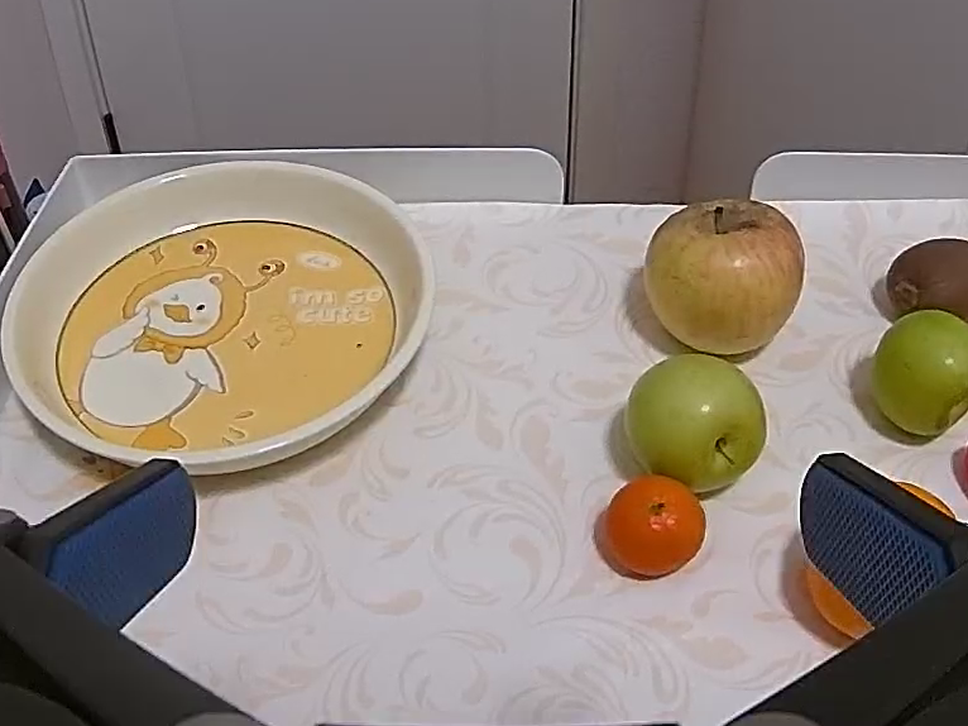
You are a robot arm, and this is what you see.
Prompt: If I flick the green apple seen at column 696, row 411 sideways toward whichever left-or-right border of the image is closest, does it go left or right?
Response: right

Prompt: Were the photo reflected across its vertical midline, where would the cream plate seen at column 219, row 314 end up, right or left?
Response: right

Prompt: If the hand sits mid-frame, which side of it, right or left, has more room to spare because of the green apple?
Response: left

